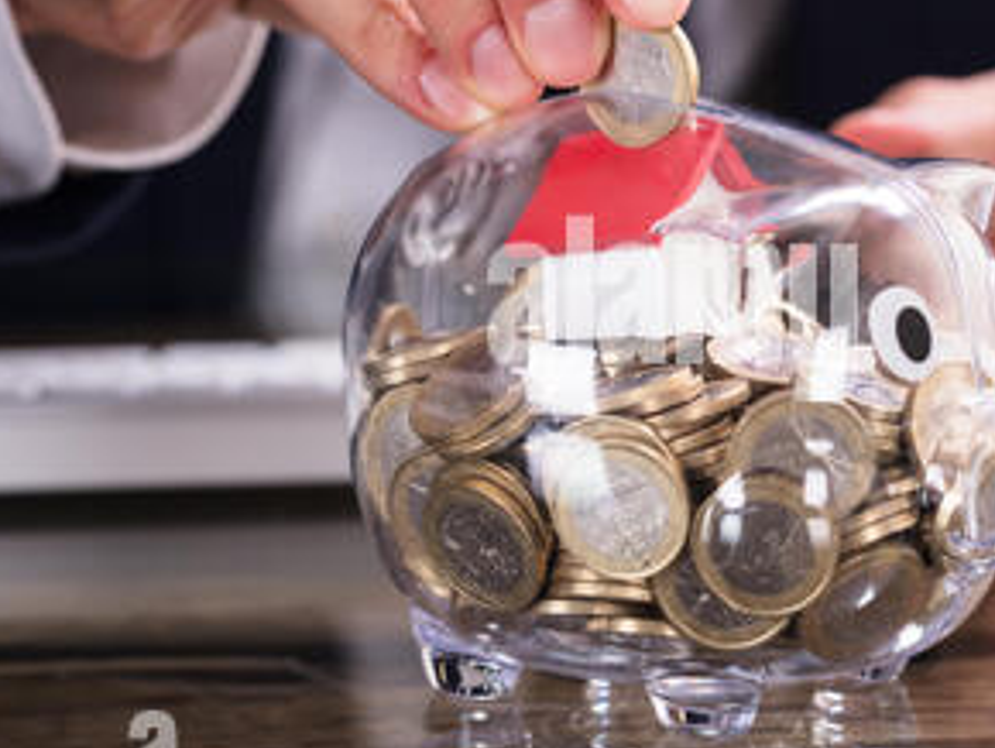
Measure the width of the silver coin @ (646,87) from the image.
2 centimetres.
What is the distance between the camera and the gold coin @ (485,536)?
38 centimetres.
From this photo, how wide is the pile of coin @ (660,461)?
9 centimetres.
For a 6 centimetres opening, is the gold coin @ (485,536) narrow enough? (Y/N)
Y.
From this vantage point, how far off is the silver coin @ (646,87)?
40 centimetres.
